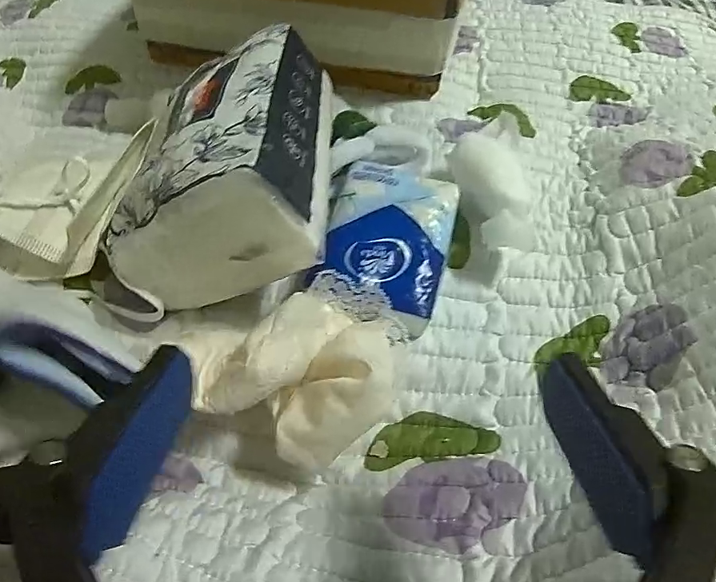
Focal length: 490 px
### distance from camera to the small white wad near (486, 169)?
approx. 21.9 centimeters

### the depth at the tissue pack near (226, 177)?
approx. 15.2 centimeters

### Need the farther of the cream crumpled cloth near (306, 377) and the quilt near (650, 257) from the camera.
the quilt

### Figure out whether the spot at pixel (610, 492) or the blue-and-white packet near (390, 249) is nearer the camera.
the spot at pixel (610, 492)

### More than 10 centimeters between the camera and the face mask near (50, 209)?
yes

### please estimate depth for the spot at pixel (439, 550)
approx. 14.2 centimeters

